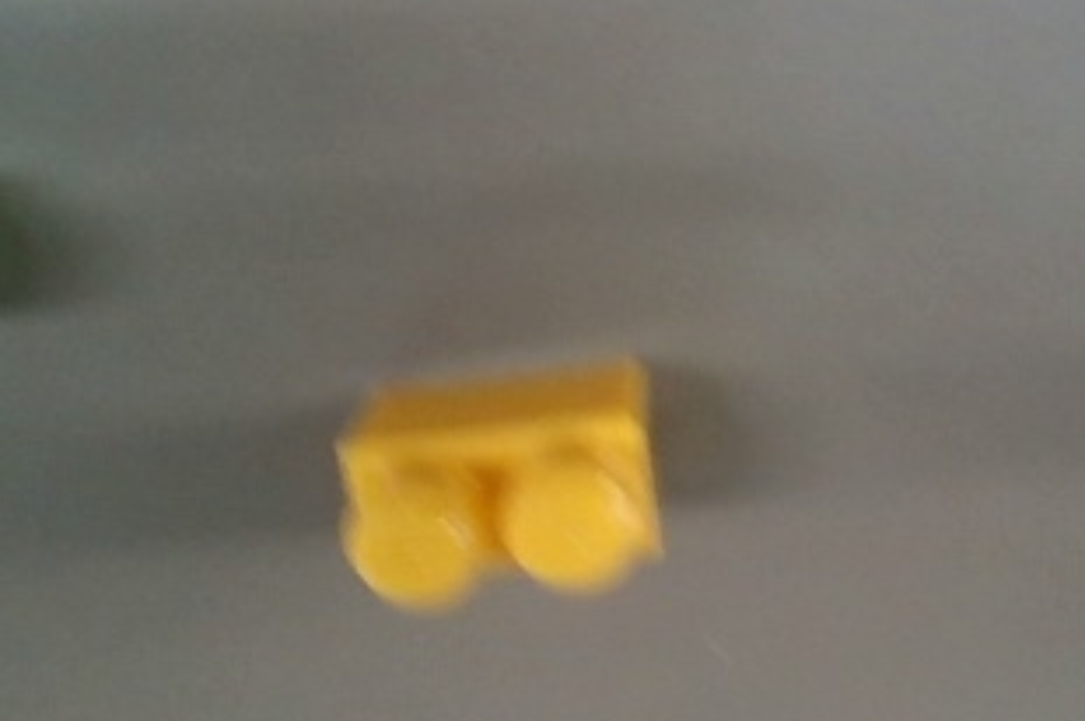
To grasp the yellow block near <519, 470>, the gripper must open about 6.3 cm.
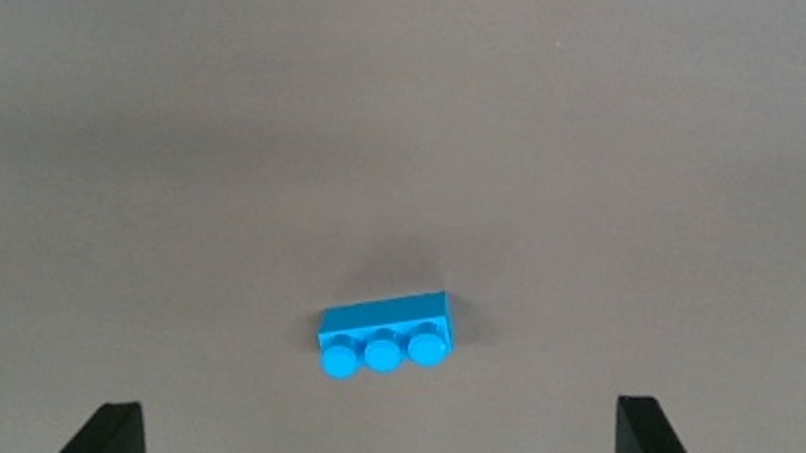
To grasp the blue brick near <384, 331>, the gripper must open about 5.1 cm.
